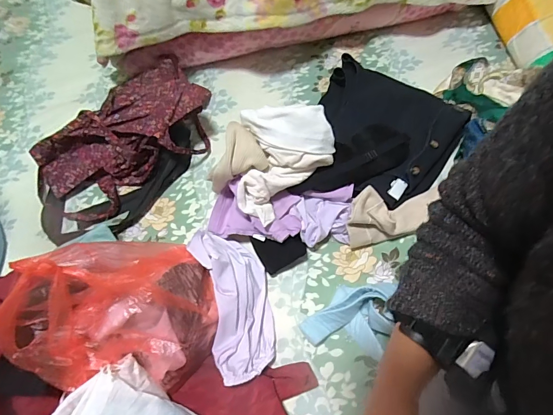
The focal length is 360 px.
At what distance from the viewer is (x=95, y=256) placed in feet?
1.509

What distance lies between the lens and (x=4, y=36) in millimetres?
841

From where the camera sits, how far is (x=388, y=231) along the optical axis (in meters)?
0.554

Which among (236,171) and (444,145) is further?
(444,145)

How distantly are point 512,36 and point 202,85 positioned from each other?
2.075 feet

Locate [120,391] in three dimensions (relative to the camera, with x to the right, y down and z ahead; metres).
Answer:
(-0.185, 0.217, 0.426)

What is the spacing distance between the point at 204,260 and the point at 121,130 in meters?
0.274

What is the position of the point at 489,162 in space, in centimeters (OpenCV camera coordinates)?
(16.7, -3.5, 28.3)

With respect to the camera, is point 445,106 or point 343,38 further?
point 343,38

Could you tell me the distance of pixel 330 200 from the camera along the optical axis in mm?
571

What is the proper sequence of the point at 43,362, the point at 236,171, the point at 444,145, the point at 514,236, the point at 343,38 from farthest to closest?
the point at 343,38 → the point at 444,145 → the point at 236,171 → the point at 43,362 → the point at 514,236

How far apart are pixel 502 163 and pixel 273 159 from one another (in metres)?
0.327

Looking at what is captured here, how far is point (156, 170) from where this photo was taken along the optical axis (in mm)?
649

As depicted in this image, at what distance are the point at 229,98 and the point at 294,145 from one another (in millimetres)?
276

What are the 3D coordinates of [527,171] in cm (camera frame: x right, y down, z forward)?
(16.6, -2.4, 23.8)

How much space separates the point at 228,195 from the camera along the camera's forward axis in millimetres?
592

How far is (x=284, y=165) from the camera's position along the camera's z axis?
0.540m

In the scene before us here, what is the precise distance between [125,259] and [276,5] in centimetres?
47.7

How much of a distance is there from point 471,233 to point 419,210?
242 mm

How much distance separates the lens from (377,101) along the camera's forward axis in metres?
0.639

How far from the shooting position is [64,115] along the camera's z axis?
28.73 inches

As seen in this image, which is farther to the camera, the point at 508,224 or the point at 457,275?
the point at 457,275

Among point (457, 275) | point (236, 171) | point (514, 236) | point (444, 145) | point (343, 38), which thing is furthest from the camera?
point (343, 38)
